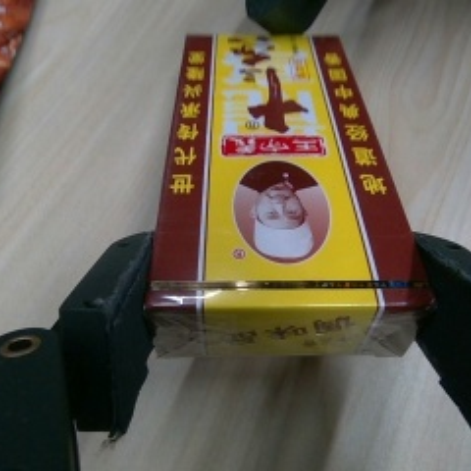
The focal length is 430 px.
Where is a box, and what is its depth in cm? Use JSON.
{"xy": [287, 271], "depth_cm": 7.7}
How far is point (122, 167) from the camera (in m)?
0.156
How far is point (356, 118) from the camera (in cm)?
10.9
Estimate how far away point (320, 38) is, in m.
0.152
